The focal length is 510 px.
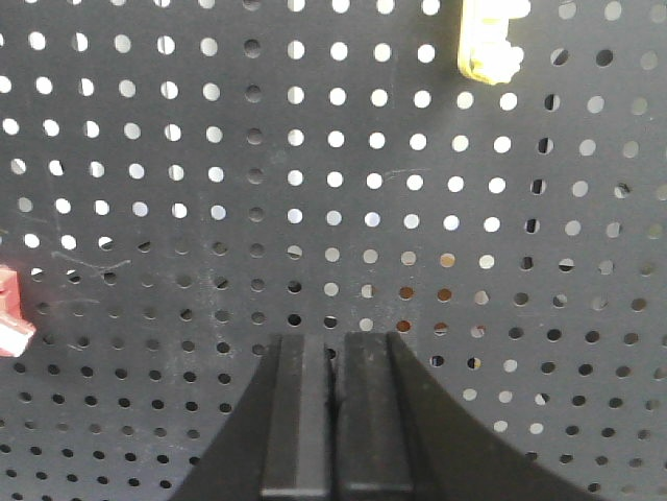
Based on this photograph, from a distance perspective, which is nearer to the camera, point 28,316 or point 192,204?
point 192,204

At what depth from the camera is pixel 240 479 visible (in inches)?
2.66

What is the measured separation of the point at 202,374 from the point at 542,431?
157 millimetres

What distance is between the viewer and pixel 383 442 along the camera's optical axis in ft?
0.258

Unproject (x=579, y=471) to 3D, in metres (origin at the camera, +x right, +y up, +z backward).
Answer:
(0.116, -0.111, -0.241)

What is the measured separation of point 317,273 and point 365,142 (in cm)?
5.8

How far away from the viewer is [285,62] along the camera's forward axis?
19.2cm

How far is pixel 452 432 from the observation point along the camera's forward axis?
0.244ft

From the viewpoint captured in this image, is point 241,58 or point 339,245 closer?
point 241,58

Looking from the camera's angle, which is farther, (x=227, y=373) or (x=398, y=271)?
(x=227, y=373)

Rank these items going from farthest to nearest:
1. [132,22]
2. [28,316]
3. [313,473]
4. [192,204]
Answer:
1. [28,316]
2. [192,204]
3. [132,22]
4. [313,473]

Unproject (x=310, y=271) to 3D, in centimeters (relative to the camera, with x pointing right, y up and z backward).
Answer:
(-0.9, -1.7, -21.7)

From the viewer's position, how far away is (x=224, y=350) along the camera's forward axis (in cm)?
23.4

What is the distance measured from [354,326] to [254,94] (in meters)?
0.105

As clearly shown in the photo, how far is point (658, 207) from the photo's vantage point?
7.92 inches

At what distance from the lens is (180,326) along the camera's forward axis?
229 mm

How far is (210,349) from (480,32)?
16.9 cm

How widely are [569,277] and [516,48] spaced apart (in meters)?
0.093

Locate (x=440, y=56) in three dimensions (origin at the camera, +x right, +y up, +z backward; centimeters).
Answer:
(4.0, 6.4, -18.9)

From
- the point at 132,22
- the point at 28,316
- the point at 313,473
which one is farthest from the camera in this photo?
the point at 28,316

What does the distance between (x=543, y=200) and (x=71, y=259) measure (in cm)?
19.6

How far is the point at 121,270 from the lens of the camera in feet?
0.729

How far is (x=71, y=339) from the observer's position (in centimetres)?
23.4
